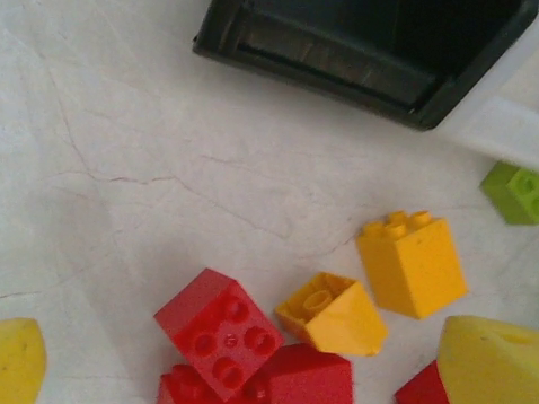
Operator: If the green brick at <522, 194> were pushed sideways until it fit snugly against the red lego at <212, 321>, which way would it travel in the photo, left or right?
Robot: Left
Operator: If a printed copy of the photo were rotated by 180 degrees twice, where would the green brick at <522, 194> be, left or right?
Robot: Right
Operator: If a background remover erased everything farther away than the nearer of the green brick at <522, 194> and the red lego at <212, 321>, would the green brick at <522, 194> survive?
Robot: No
